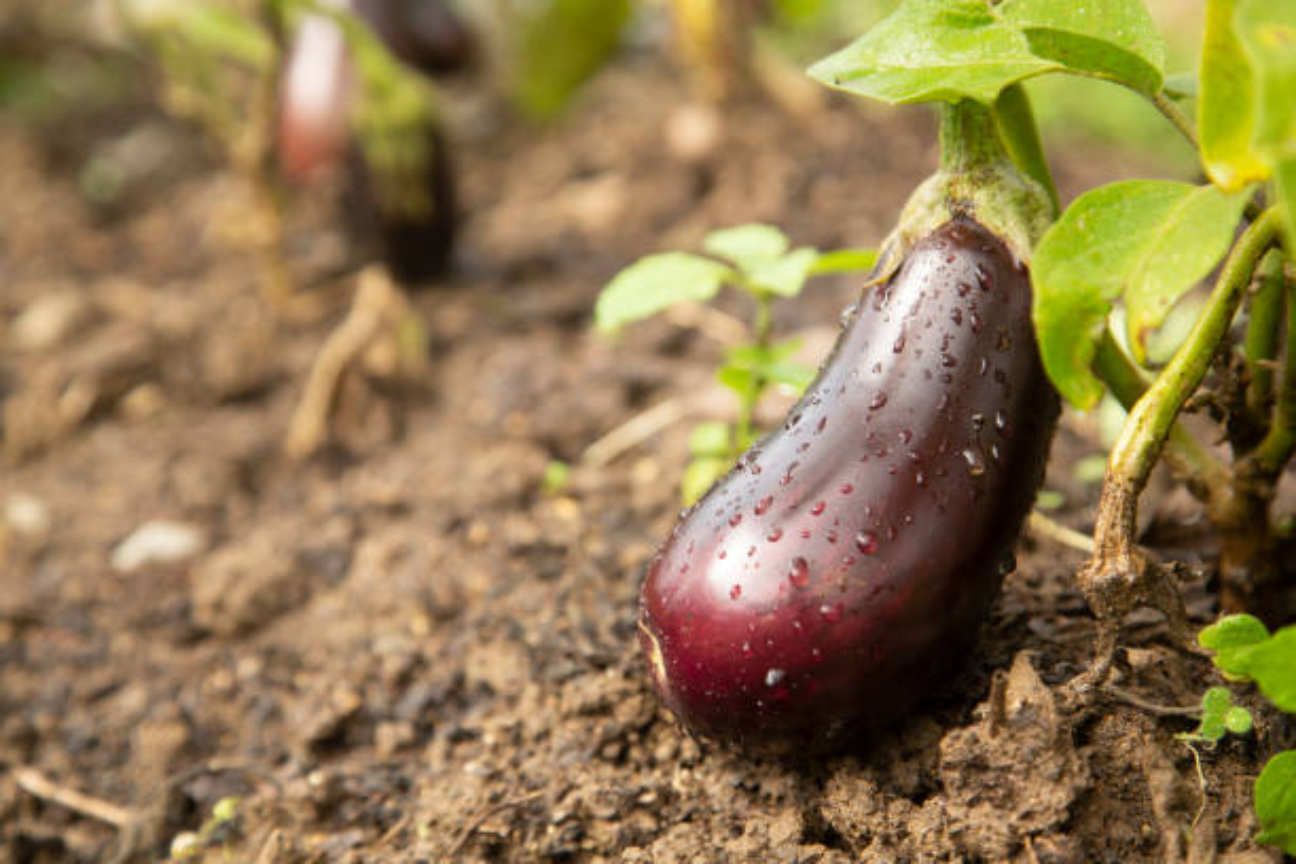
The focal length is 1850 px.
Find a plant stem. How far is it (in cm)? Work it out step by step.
Location: (1176, 390)
Edge pixels: (1095, 538), (1273, 208)
Apparent span = sqrt((1273 - 1095)^2 + (538 - 208)^2) = 375 px
Actual span: about 9.2 cm
Distance from the camera = focal length * actual span / apparent span = 1850 * 9.2 / 375 = 45.4 cm
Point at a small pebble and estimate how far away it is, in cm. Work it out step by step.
Location: (157, 545)
Edge pixels: (109, 560), (202, 534)
Apparent span = sqrt((202 - 109)^2 + (560 - 534)^2) = 97 px
Actual span: about 3.8 cm
Distance from the camera = focal length * actual span / apparent span = 1850 * 3.8 / 97 = 72.5 cm
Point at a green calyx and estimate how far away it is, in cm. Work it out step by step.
Location: (970, 191)
Edge pixels: (873, 274), (1011, 159)
Apparent span = sqrt((1011 - 873)^2 + (274 - 159)^2) = 180 px
Actual span: about 4.7 cm
Distance from the camera = focal length * actual span / apparent span = 1850 * 4.7 / 180 = 48.3 cm
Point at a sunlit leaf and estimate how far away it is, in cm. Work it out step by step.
Location: (1121, 263)
Edge pixels: (1040, 352), (1201, 187)
Apparent span = sqrt((1201 - 1040)^2 + (352 - 187)^2) = 231 px
Actual span: about 5.5 cm
Distance from the camera = focal length * actual span / apparent span = 1850 * 5.5 / 231 = 44.0 cm
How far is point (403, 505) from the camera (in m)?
0.719
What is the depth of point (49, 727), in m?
0.624
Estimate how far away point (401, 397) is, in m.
0.809
